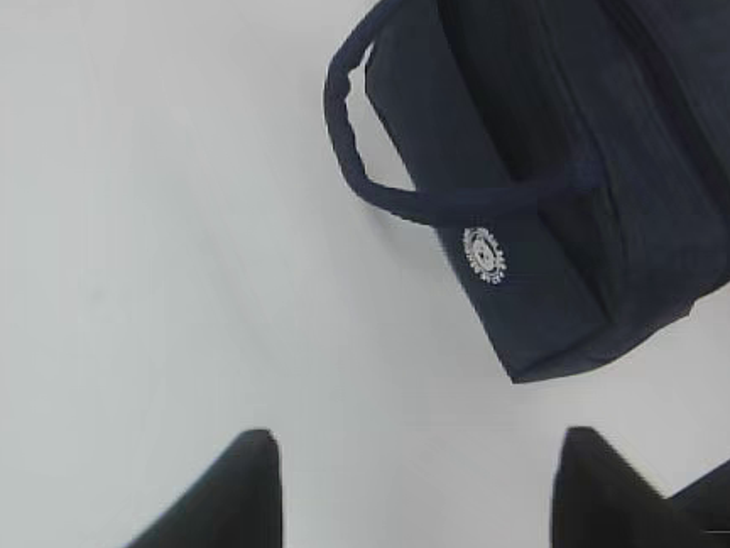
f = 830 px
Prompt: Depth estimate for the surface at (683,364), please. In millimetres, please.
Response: 487 mm.

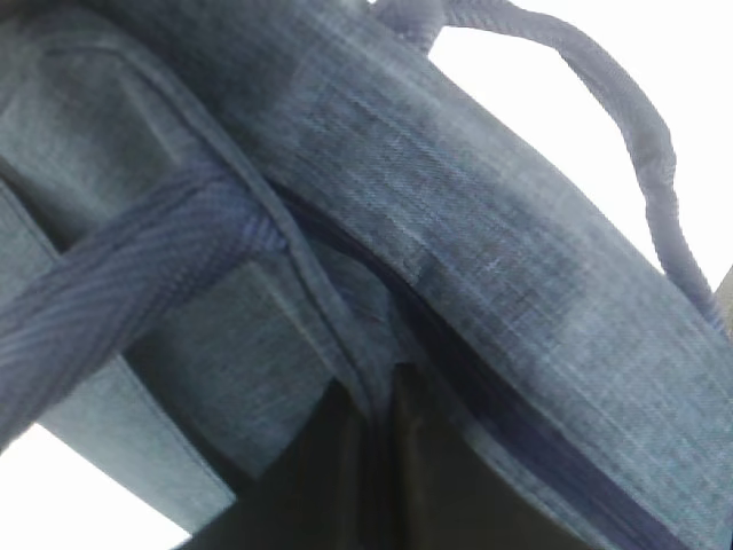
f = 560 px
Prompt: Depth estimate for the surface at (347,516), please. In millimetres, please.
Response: 68 mm.

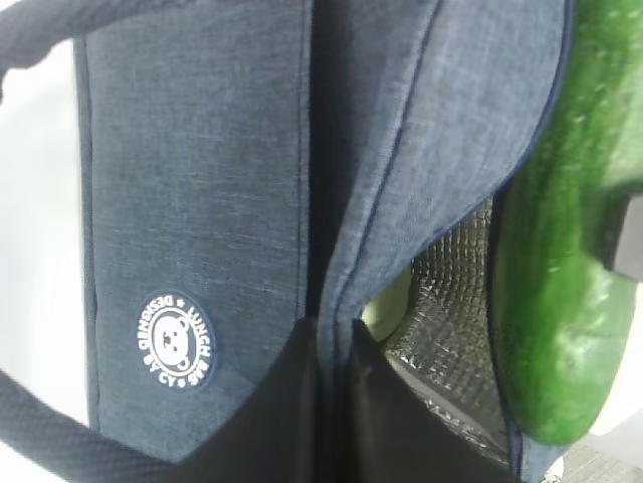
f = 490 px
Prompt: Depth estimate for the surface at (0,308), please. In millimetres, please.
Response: 226 mm.

